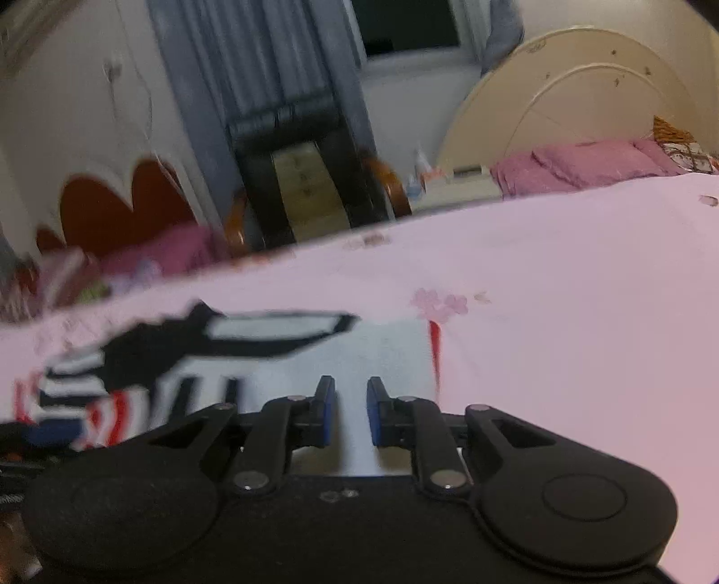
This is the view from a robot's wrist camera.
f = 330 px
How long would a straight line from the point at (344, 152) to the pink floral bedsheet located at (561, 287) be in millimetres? 1105
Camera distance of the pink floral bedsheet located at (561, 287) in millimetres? 212
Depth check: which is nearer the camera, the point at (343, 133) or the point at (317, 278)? point at (317, 278)
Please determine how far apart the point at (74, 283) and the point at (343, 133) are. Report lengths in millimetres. 1428
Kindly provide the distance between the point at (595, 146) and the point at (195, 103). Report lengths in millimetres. 1816
